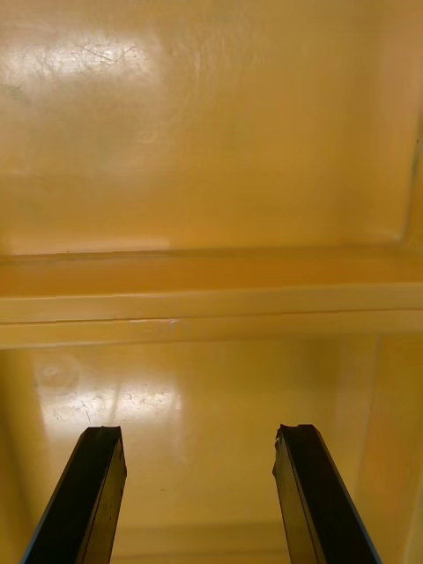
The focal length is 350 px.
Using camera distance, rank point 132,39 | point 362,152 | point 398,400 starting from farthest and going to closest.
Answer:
point 398,400 → point 362,152 → point 132,39

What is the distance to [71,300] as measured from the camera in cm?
17.8

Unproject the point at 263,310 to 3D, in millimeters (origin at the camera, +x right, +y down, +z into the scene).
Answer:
(32, 20, 183)

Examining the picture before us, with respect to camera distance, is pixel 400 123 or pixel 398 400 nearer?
pixel 400 123

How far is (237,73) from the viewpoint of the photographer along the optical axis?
20.4 cm

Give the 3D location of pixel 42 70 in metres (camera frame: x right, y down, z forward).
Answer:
(-0.095, -0.119, 0.202)

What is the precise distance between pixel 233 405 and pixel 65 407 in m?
0.135

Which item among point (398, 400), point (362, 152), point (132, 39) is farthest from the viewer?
point (398, 400)

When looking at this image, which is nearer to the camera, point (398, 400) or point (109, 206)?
point (109, 206)

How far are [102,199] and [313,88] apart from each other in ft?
0.486

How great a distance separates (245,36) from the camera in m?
0.198

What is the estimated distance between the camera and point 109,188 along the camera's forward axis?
8.82 inches

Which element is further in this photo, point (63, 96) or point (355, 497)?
point (355, 497)

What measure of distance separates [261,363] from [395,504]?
152 millimetres

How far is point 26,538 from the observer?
1.042 ft

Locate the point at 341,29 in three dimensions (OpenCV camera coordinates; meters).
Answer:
(0.080, -0.141, 0.198)

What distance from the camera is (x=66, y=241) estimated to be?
23.4cm

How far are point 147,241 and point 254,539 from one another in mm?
303

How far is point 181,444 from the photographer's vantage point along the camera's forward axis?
0.290m

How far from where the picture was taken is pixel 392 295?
18.2 centimetres

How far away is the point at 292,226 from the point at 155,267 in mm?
96

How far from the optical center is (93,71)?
0.203 metres

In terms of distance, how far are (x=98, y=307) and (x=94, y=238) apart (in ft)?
0.232
